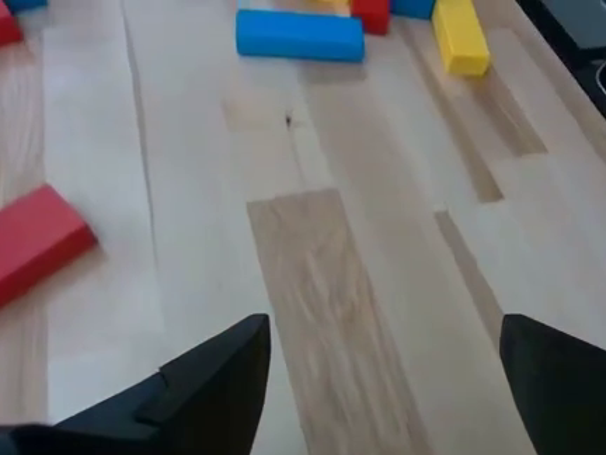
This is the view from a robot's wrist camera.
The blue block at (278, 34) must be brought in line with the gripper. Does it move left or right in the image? right
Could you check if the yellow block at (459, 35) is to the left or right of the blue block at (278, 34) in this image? right
